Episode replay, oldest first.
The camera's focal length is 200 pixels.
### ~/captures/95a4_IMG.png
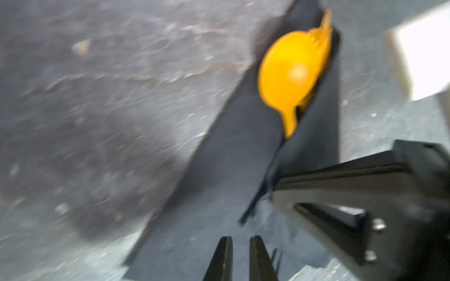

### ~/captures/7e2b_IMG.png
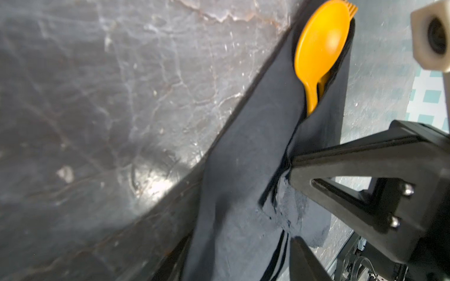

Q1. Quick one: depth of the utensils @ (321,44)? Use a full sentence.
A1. Looking through the camera, the utensils @ (321,44) are about 11.6 centimetres away.

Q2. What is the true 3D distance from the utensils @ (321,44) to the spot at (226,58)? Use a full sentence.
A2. The 3D distance between the utensils @ (321,44) and the spot at (226,58) comes to 6.7 centimetres.

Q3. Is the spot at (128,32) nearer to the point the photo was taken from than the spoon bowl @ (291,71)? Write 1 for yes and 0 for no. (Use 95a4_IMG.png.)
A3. 1

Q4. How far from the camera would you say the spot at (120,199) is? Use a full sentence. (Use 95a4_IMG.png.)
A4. The photo places the spot at (120,199) at a depth of 10.7 centimetres.

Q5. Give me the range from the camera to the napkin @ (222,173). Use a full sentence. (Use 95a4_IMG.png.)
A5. The napkin @ (222,173) sits 12.8 centimetres from the camera.

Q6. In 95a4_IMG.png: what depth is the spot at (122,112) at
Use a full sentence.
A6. Relative to the camera, the spot at (122,112) sits at a depth of 9.9 centimetres.

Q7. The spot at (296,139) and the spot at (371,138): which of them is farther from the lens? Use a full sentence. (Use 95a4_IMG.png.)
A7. Of the two, the spot at (296,139) and the spot at (371,138), the farther is the spot at (371,138).

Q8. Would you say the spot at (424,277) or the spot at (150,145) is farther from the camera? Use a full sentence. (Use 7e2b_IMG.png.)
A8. Between the spot at (150,145) and the spot at (424,277), the one that lies farther from the camera is the spot at (424,277).

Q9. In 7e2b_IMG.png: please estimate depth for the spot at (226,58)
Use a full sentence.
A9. The spot at (226,58) sits 8.9 centimetres from the camera.

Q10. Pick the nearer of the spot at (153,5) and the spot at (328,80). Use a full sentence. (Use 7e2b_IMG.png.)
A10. Out of the spot at (153,5) and the spot at (328,80), closest to the camera is the spot at (153,5).

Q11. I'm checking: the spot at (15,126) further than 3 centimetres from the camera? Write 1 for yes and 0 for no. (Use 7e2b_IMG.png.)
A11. 1

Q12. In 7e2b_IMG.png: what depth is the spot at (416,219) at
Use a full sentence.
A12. The spot at (416,219) is at a depth of 10.1 centimetres.

